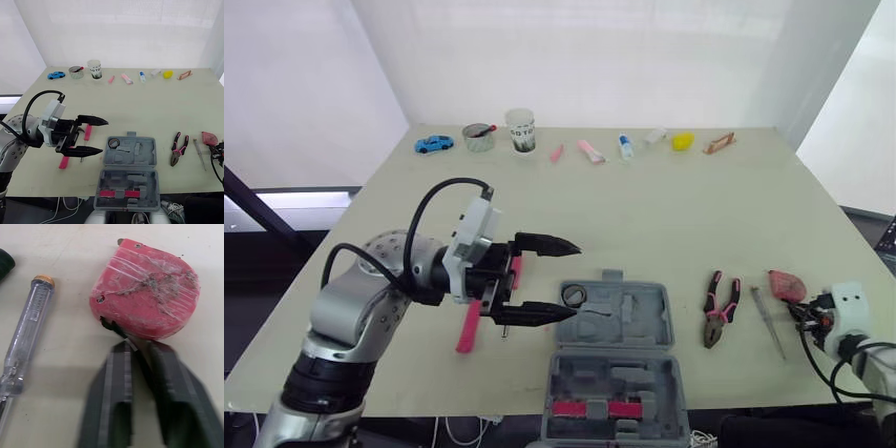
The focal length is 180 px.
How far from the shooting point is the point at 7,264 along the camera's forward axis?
11.6cm

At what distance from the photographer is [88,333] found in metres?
0.10

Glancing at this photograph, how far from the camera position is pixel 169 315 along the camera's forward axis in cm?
9.0

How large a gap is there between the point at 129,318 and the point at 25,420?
6.9 centimetres

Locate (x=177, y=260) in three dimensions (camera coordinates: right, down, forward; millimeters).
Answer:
(38, -44, 104)

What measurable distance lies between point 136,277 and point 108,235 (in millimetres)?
62

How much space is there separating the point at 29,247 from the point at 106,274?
0.233 ft

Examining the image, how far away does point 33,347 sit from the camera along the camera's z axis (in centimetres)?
10.0

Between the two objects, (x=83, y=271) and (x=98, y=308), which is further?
(x=83, y=271)

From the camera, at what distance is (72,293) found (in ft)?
0.38

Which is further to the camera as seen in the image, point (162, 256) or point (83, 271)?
point (83, 271)

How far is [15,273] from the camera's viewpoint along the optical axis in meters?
0.12

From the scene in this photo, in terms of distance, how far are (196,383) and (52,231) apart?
0.14 m

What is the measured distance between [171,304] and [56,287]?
0.237 feet

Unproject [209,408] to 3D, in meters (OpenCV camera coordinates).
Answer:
(0.033, 0.025, 0.060)

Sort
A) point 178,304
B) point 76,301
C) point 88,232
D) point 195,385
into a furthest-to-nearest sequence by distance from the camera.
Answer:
point 88,232 > point 76,301 > point 178,304 > point 195,385

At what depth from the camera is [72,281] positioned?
0.12 m

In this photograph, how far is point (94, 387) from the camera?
6.7 centimetres

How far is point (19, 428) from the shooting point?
0.09 m

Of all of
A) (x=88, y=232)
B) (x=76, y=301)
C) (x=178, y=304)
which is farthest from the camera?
(x=88, y=232)

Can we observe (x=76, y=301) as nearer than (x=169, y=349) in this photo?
No

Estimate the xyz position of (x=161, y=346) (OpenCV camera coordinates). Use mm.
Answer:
(24, 5, 87)
